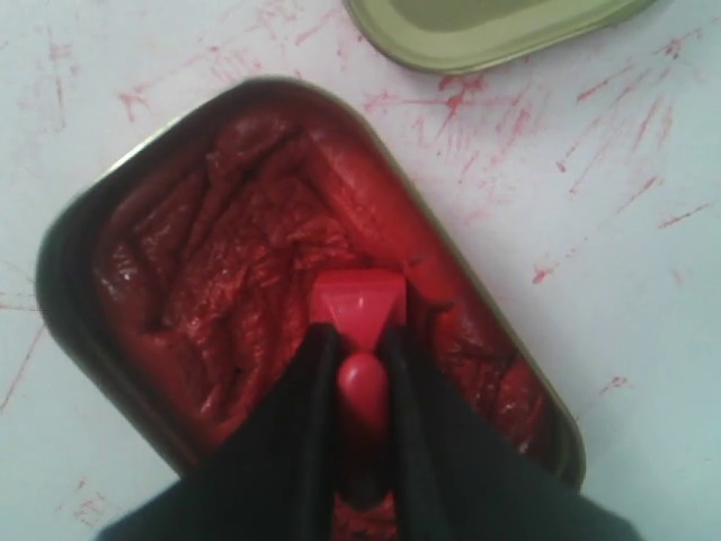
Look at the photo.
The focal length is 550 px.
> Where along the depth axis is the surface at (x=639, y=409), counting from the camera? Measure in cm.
14.7 centimeters
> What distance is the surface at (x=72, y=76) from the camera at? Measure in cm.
12.2 centimeters
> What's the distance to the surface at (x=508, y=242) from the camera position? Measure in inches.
5.3 inches
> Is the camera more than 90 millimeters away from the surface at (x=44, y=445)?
yep
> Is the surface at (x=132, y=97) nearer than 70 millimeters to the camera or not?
nope
